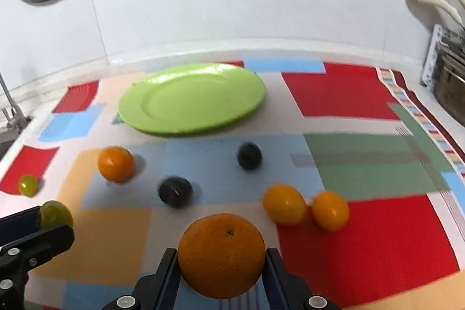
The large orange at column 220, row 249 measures 4 cm across.
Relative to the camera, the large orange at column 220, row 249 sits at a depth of 10 cm.
